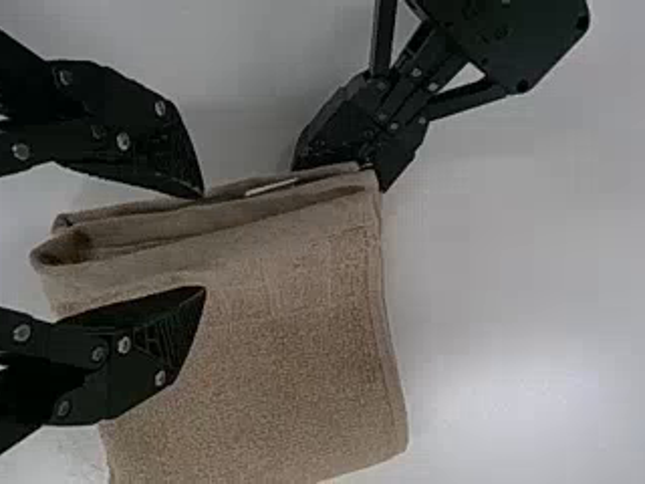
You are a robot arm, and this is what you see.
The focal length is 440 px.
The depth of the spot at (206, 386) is 0.255 meters.
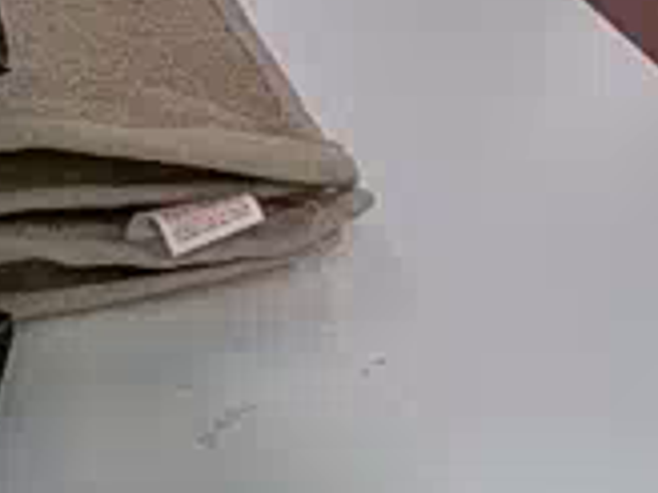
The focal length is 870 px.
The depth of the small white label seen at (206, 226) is 0.221 meters.
